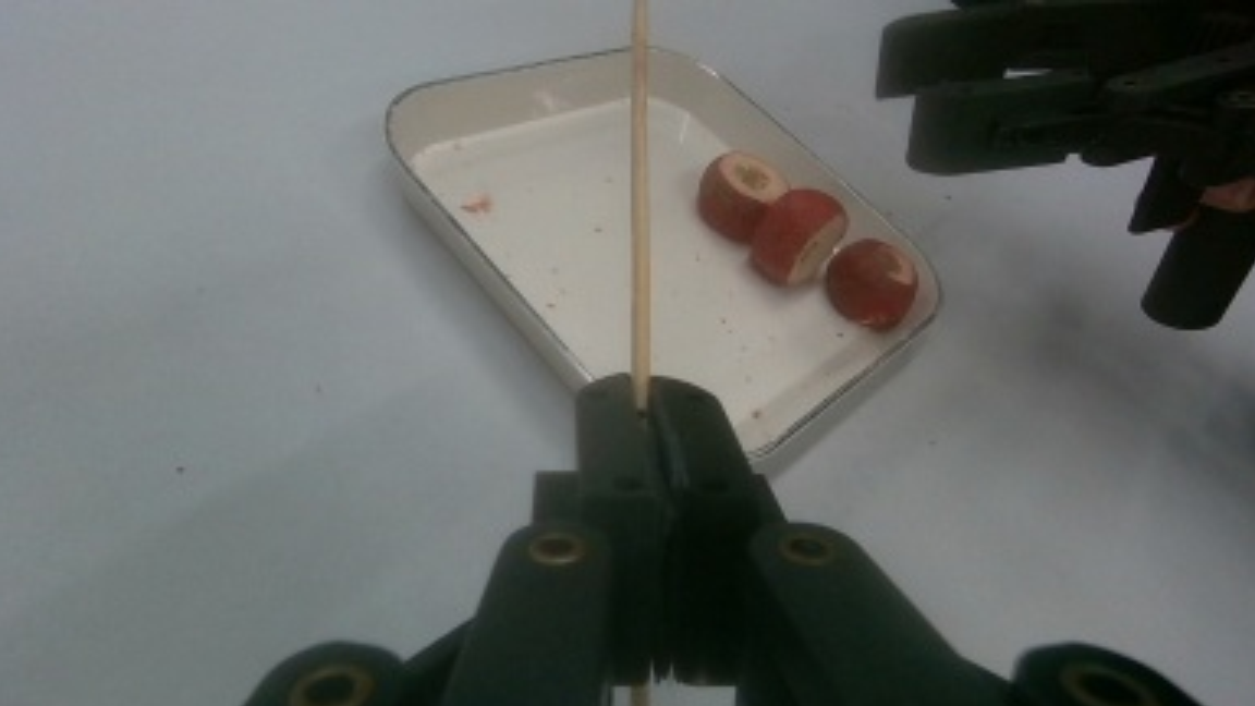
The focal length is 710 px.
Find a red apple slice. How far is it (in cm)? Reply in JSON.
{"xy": [799, 233], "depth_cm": 21.7}
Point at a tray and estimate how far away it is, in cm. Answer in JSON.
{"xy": [508, 138], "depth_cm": 24.1}
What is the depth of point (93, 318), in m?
0.161
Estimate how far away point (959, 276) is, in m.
0.285
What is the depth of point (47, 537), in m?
0.133
